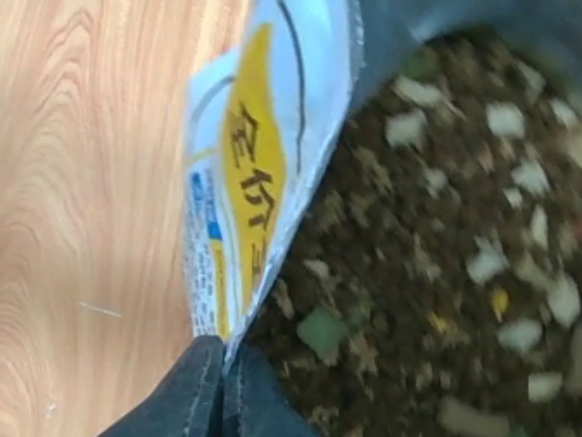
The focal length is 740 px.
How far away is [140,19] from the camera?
431mm

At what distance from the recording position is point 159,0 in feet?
1.434

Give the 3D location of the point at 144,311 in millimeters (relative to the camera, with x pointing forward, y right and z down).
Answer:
(383, -77, 49)

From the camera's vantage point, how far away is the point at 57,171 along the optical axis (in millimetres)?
393

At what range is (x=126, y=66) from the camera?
16.54 inches

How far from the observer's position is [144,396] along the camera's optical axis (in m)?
0.371

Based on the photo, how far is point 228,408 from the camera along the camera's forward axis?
10.6 cm

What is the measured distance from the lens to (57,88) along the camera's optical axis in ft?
1.334

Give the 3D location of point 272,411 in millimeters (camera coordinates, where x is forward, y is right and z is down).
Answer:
(103, -3, 27)

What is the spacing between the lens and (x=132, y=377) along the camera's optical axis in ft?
1.220

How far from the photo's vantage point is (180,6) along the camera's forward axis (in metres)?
0.439

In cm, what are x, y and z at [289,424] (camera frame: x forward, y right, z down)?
(9.8, 0.0, 2.8)
